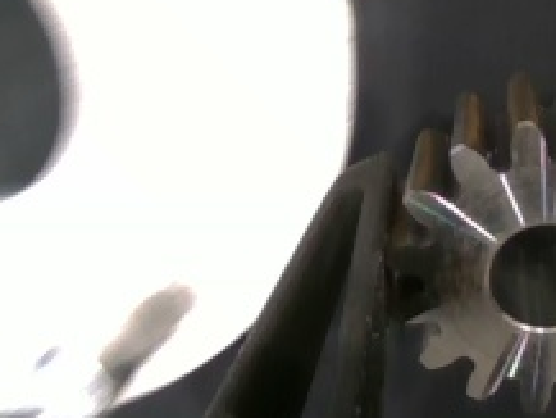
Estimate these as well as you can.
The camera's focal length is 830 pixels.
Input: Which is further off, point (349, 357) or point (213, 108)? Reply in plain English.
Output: Of the two, point (349, 357) and point (213, 108), the farther is point (213, 108).
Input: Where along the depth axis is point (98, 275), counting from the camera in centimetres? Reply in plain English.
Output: The photo places point (98, 275) at a depth of 16.0 cm.
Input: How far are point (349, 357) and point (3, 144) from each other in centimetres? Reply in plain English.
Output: The actual distance between point (349, 357) and point (3, 144) is close to 9.7 cm.
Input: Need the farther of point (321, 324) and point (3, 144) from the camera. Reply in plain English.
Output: In terms of distance to the camera, between point (321, 324) and point (3, 144) the larger belongs to point (3, 144).
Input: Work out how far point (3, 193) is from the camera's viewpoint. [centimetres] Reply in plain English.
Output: In this image, the depth of point (3, 193) is roughly 16.2 cm.
